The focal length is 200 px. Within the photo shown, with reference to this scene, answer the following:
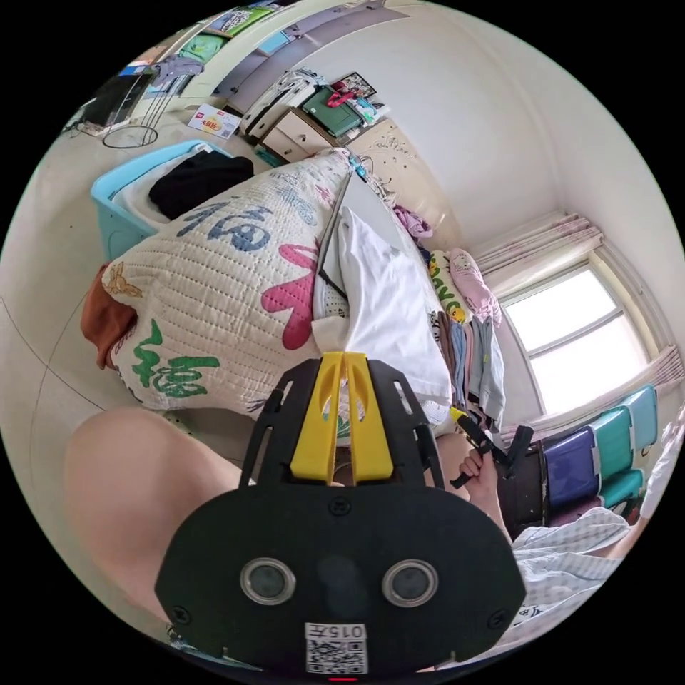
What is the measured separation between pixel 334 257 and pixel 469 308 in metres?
1.637

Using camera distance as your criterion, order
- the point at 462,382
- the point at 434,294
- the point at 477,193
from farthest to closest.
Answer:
1. the point at 477,193
2. the point at 434,294
3. the point at 462,382

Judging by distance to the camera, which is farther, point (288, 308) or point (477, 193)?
point (477, 193)

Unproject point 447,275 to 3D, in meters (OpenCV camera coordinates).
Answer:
(1.007, -0.724, 1.740)

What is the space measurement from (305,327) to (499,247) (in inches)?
120.53

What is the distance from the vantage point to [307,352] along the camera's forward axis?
0.701ft

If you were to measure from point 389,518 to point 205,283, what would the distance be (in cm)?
19.4

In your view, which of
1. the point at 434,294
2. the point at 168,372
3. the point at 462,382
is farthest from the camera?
the point at 434,294

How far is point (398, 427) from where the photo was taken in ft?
0.246

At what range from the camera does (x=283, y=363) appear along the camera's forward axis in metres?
0.211

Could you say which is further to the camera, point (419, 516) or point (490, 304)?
point (490, 304)

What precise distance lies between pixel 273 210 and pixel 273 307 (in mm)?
148

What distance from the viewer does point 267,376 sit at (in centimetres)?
21.3

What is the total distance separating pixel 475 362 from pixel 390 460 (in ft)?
2.569

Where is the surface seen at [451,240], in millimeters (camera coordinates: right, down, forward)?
(1493, -1528, 2321)

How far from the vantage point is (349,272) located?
0.267 metres

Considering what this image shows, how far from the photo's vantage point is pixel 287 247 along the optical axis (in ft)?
0.662

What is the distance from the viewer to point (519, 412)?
4.405 feet

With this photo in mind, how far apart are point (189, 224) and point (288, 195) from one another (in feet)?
0.621

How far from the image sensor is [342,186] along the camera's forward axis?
65.0 centimetres

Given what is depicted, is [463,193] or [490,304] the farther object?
[463,193]

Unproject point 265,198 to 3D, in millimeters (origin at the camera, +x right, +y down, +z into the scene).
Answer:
(-108, -206, 215)

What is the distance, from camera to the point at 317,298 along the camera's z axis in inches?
8.31
